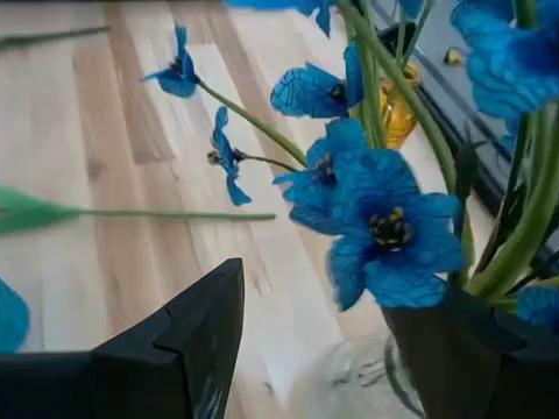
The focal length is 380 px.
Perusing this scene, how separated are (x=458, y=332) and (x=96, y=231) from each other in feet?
1.066

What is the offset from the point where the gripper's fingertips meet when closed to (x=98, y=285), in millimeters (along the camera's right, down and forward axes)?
(-157, 42, 194)

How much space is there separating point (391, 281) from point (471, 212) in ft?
1.311

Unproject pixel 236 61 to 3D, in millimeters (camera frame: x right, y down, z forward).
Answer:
(-56, -197, 500)

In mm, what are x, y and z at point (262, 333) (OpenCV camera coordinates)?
(-14, 101, 307)

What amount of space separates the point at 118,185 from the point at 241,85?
20.6cm

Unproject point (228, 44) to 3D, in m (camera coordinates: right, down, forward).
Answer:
(-0.070, -0.227, 0.519)

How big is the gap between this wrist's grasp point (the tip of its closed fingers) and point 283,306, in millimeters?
223

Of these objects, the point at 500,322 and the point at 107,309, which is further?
the point at 107,309

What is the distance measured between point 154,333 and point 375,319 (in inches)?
11.77

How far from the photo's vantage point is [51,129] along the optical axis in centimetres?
38.1

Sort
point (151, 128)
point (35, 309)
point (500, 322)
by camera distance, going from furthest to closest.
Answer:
point (151, 128)
point (35, 309)
point (500, 322)

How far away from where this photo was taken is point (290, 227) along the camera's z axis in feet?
1.210

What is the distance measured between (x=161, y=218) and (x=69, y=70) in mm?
232

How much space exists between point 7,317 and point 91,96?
0.265m

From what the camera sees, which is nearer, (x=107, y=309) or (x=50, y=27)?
(x=107, y=309)

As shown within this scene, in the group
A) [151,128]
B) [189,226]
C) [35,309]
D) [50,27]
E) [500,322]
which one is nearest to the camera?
[500,322]

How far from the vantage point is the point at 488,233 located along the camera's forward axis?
41.0 cm

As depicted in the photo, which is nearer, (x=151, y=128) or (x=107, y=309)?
(x=107, y=309)

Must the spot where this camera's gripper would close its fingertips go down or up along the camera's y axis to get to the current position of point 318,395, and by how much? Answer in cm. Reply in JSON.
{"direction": "down", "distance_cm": 12.4}

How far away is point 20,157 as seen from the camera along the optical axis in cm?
35.6

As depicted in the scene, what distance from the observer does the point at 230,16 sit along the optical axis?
55.8 cm

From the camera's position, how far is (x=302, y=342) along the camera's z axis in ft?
1.013

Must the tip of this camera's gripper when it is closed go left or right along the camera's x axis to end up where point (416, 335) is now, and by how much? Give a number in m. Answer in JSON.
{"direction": "right", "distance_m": 0.020}

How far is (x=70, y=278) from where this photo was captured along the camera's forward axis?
30.2 cm

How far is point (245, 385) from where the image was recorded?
282 mm

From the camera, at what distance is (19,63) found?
1.394ft
